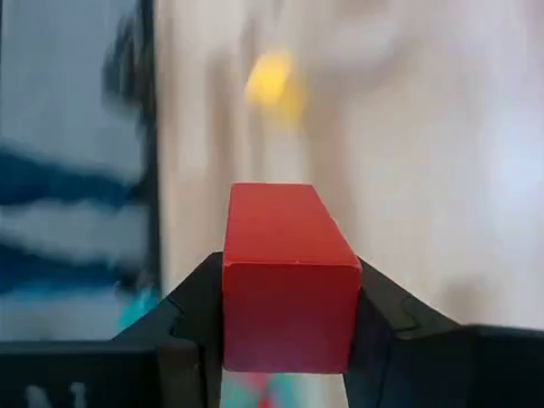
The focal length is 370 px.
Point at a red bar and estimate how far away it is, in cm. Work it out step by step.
Location: (287, 275)
Edge pixels: (222, 277), (360, 279)
Span in the image = sqrt((360 - 222)^2 + (279 - 277)^2) = 138 px
Physical span: about 2.9 cm
Depth = focal length * physical span / span in the image = 370 * 2.9 / 138 = 7.8 cm
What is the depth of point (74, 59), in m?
1.682
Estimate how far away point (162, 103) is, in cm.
37.7
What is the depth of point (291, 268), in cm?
7.6
